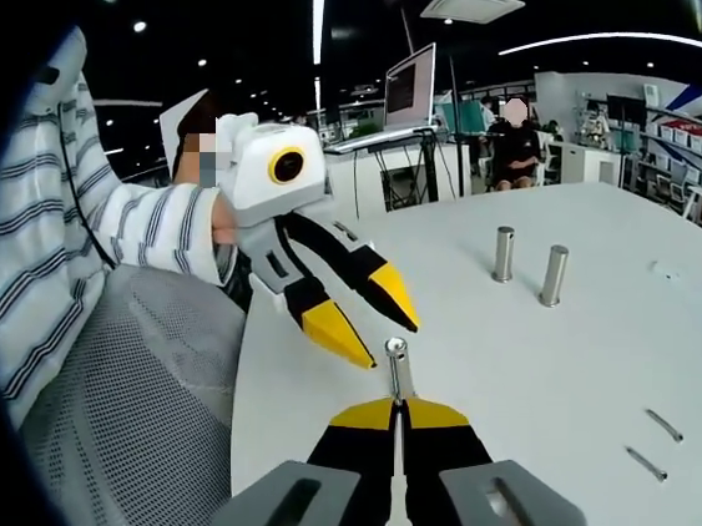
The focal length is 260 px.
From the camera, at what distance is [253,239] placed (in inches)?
6.97

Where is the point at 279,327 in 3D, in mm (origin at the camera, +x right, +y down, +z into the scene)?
(-84, 73, 293)

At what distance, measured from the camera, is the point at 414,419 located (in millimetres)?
85

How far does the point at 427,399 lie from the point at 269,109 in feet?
18.051

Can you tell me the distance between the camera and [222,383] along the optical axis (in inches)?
9.46

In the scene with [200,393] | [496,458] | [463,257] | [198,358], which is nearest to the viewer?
[496,458]

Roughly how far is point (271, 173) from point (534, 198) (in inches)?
24.40

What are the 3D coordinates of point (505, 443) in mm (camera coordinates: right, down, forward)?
(98, 118, 121)

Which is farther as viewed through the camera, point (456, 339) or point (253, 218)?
point (456, 339)

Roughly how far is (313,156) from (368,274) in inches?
3.54

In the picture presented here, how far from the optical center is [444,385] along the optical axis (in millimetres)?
179

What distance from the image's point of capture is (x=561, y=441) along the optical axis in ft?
0.335

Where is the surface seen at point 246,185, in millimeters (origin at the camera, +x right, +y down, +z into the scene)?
(-68, -50, 156)

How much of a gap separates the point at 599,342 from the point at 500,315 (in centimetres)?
11.0

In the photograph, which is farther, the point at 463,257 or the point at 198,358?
the point at 463,257

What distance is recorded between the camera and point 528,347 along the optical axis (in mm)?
184

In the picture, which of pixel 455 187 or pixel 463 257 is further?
pixel 455 187

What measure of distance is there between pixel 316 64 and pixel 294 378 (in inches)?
208.24

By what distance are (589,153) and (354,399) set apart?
3.583 meters

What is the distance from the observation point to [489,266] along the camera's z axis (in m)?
0.309

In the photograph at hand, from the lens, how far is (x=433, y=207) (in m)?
0.553

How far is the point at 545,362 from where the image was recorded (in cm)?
16.4

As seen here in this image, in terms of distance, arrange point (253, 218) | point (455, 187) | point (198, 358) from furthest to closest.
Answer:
1. point (455, 187)
2. point (198, 358)
3. point (253, 218)
